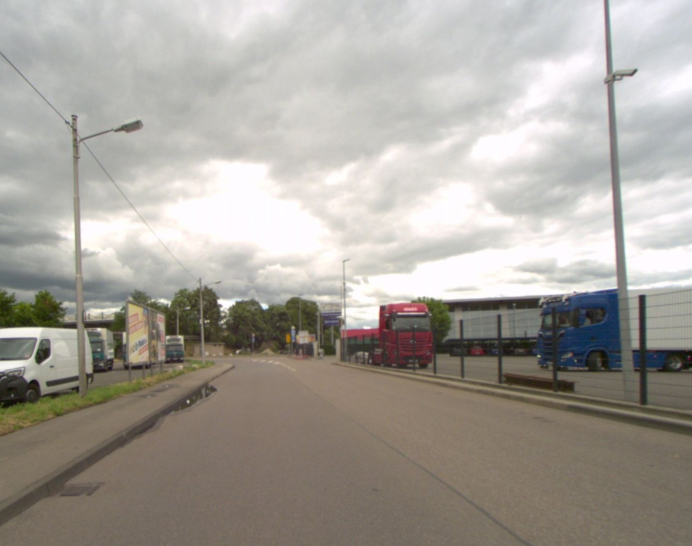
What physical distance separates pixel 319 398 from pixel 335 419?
4475mm

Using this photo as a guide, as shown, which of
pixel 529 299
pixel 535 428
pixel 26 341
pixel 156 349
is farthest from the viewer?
pixel 529 299

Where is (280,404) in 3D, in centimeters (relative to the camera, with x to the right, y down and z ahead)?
(-197, 384, 1260)

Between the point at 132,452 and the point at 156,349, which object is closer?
the point at 132,452

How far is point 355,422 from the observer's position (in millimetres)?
9624

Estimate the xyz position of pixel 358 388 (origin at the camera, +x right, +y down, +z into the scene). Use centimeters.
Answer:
(39, 458, 1768)

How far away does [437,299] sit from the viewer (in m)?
71.9

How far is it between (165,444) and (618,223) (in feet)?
34.2

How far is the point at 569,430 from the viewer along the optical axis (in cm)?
888

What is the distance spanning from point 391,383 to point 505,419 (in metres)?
9.32

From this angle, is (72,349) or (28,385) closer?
(28,385)

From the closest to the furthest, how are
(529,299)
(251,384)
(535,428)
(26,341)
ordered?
(535,428), (26,341), (251,384), (529,299)

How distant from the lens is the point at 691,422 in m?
8.33

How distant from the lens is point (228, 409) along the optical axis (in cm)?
1196

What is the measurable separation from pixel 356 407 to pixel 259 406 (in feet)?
9.25

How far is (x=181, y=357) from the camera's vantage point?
175 feet

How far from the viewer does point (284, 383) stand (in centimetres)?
2040

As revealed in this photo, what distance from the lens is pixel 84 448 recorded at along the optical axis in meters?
6.39

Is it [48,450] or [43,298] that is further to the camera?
[43,298]

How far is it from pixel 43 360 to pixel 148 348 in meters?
7.91

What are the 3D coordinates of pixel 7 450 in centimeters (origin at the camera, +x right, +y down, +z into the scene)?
(-555, 284, 604)

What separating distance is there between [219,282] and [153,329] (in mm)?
21326

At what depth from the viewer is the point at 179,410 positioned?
40.1ft
